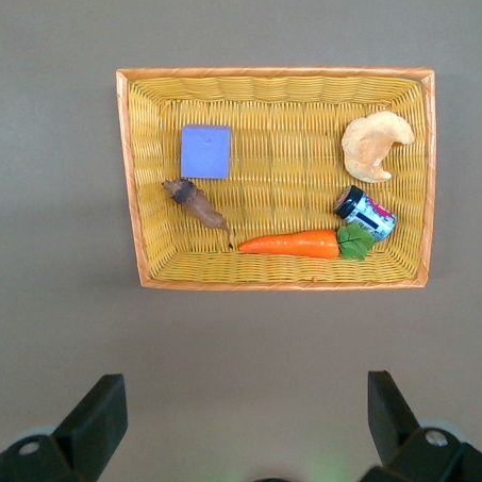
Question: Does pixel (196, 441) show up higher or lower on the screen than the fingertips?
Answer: In the camera image, pixel (196, 441) appears lower than the fingertips.

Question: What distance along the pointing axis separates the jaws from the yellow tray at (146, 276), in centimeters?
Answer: About 38.3 cm, forward only.

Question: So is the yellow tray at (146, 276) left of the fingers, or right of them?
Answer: I'm going with left.

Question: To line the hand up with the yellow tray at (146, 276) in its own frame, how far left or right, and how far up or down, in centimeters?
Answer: Move 15.8 cm left and 4.8 cm down.

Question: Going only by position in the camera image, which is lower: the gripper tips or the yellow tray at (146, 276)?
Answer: The gripper tips are lower in the camera image.

